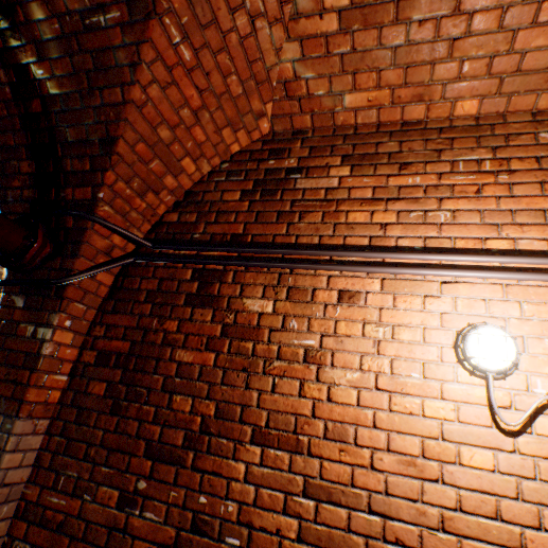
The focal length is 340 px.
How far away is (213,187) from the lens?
2.61m

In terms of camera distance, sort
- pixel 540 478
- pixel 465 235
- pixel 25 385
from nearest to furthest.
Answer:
pixel 540 478
pixel 465 235
pixel 25 385

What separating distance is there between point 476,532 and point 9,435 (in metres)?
2.50

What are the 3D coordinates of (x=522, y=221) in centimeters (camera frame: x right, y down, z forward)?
(139, -29, 189)

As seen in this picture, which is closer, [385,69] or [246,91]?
[385,69]

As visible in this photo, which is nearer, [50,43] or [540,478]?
[540,478]

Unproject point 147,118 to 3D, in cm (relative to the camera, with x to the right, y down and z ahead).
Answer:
(-78, -96, 213)

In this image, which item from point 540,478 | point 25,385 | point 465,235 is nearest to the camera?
point 540,478

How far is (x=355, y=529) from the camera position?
1546 millimetres

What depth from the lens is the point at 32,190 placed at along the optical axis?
7.81 ft

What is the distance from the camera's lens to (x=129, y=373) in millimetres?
2179

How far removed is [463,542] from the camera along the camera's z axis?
4.68ft

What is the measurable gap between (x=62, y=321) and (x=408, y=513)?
2.24 metres

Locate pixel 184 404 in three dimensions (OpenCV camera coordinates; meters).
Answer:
(-0.53, 0.77, 2.00)

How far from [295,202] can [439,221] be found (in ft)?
3.02

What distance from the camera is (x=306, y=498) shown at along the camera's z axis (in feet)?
5.40

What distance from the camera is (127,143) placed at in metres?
2.14

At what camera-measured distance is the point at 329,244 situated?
2157 millimetres

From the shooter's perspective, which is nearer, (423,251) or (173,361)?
(423,251)

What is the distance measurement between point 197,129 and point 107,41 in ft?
2.21

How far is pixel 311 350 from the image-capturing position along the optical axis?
1.92 metres

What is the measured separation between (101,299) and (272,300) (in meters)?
1.29

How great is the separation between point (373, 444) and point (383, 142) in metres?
1.90
